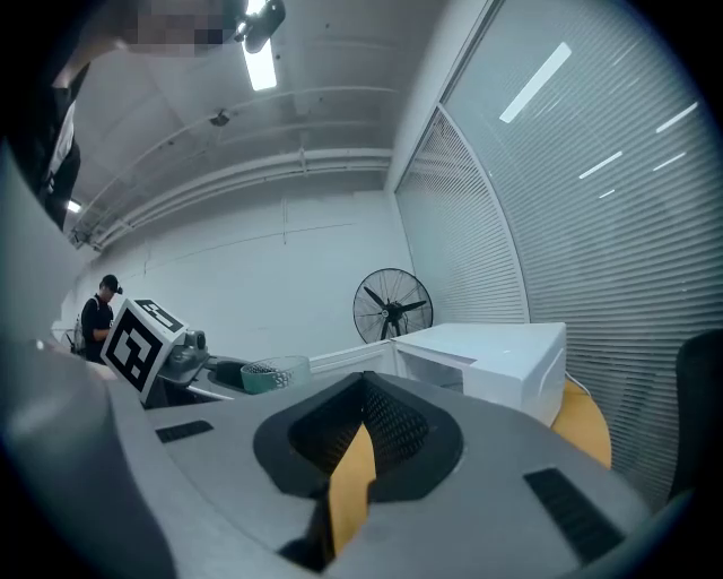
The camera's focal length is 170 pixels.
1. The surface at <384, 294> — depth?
151 cm
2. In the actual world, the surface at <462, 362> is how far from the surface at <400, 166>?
184 cm
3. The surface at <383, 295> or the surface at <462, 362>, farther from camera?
the surface at <383, 295>
